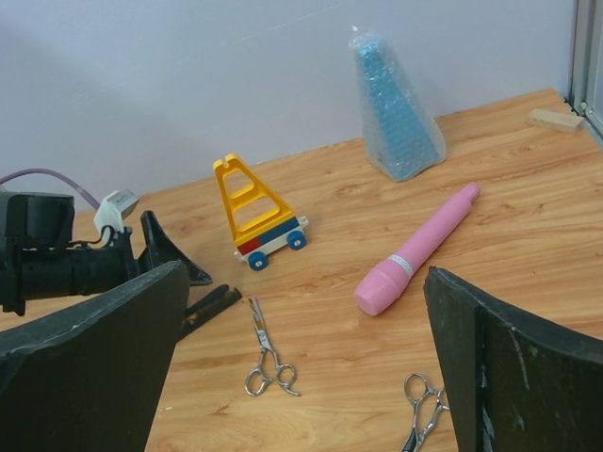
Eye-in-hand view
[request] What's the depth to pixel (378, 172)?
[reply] About 66.7 centimeters from the camera.
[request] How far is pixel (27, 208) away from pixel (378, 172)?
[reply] approx 48.1 centimeters
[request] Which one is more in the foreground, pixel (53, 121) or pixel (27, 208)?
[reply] Should be pixel (27, 208).
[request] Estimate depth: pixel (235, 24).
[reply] Its depth is about 64.9 centimeters.
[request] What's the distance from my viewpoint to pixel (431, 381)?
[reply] 39.6 centimeters, roughly.
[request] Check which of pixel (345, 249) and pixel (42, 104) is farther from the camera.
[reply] My answer is pixel (42, 104).
